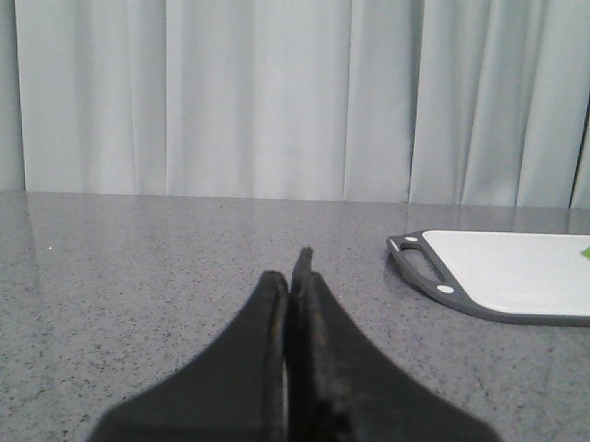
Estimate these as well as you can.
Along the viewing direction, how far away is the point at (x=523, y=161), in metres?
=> It's roughly 0.778m from the lens.
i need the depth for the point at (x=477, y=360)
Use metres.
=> Close to 0.326m.
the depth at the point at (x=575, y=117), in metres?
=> 0.751m or so.
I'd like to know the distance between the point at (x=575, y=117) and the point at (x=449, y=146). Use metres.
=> Around 0.207m, point to point.
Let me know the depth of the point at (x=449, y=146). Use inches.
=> The camera is 30.2in from the point at (x=449, y=146).
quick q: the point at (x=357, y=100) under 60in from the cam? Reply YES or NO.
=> YES.
